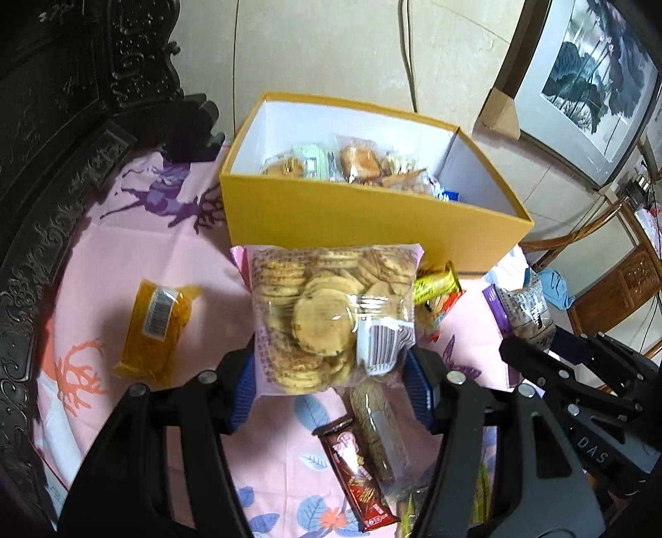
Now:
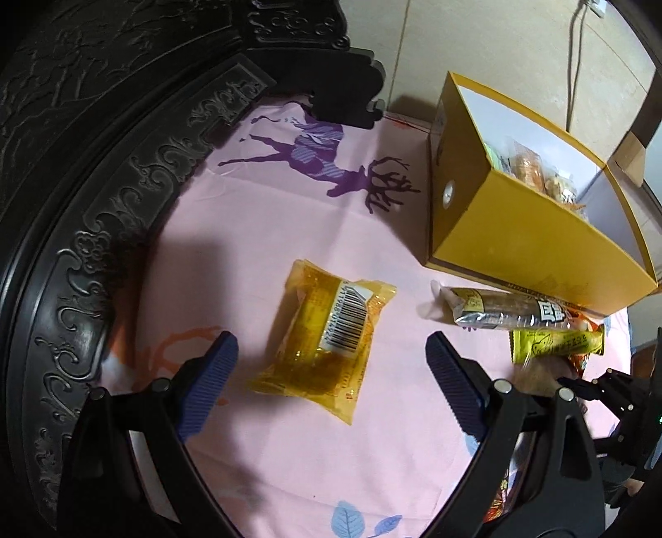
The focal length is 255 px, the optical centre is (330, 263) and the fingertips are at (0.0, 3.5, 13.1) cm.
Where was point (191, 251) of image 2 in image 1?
[78, 286]
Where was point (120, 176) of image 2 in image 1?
[30, 238]
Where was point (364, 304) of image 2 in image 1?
[170, 301]
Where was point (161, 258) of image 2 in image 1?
[63, 295]
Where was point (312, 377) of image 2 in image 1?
[139, 356]
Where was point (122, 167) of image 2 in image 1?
[31, 232]
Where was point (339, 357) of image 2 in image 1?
[154, 340]
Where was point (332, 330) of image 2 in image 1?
[149, 322]
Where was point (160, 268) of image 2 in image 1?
[62, 301]
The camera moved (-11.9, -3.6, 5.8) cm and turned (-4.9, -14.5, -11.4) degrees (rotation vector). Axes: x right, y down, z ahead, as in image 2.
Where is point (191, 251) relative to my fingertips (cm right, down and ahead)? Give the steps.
In image 1: (78, 286)
Lens distortion: too large to triangulate
Depth by eye ≈ 21.9 cm
Right of the camera ≈ -13.4 cm
Down from the camera ≈ -1.2 cm
Offset = (right, down, depth) - fingertips = (-13.4, -1.2, 21.9) - (0.0, 3.5, 13.1) = (-13.4, -4.7, 8.8) cm
Between the fingers? no
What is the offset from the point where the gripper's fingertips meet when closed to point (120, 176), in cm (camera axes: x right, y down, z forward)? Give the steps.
In image 1: (30, 238)
Lens distortion: too large to triangulate
Depth by eye ≈ 14.1 cm
Right of the camera ≈ -16.6 cm
Down from the camera ≈ -6.9 cm
Offset = (right, down, depth) - fingertips = (-16.6, -6.9, 14.1) - (0.0, 3.5, 13.1) = (-16.6, -10.4, 1.0) cm
Between the fingers? no
